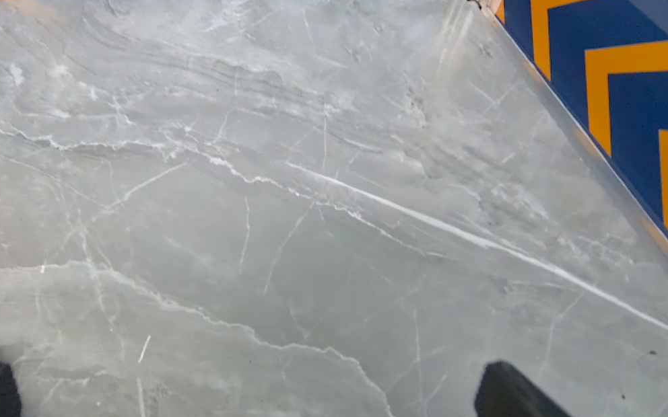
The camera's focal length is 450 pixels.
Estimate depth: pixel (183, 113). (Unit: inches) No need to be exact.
12 inches
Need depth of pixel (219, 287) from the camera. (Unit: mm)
239 millimeters
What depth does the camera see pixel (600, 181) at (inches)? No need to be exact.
12 inches
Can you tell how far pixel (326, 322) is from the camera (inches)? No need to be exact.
9 inches
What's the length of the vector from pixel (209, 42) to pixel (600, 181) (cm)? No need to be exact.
28 centimeters
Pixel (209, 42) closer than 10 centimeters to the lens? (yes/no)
no
